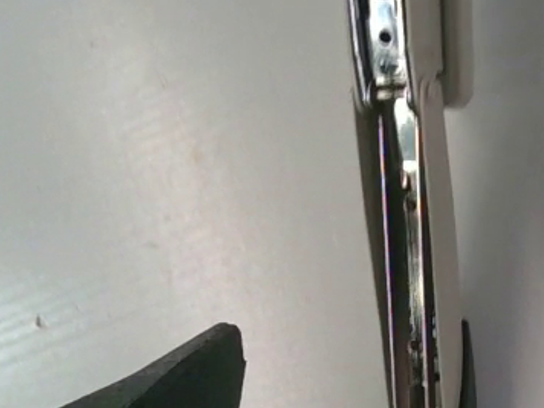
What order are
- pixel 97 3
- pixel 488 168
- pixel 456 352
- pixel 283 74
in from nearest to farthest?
pixel 456 352 < pixel 488 168 < pixel 283 74 < pixel 97 3

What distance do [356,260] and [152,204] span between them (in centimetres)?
8.8

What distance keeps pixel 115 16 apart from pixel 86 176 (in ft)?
0.21

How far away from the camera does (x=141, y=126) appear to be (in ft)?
0.93

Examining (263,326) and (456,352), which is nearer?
(456,352)

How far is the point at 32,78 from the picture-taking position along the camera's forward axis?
0.994 ft

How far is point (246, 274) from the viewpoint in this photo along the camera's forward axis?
0.880 ft

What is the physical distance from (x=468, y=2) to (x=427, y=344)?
102 millimetres

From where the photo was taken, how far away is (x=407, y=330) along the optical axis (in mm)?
186

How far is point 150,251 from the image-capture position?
0.933ft

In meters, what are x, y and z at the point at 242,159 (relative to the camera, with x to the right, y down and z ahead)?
(-0.010, -0.017, 0.268)

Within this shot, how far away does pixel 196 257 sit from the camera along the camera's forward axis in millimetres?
276

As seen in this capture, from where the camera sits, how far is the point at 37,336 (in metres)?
0.30

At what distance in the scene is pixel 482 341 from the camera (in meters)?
0.23

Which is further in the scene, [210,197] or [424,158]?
[210,197]

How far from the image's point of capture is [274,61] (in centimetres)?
26.3

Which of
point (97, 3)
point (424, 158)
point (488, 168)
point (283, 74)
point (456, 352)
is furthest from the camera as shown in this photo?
point (97, 3)

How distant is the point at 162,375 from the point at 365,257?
146 mm

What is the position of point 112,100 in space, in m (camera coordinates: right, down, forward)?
(-0.061, -0.041, 0.289)

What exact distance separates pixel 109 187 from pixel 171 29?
0.07m

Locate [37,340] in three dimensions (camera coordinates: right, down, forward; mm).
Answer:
(-97, 59, 305)

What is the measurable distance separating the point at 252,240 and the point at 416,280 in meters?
0.10
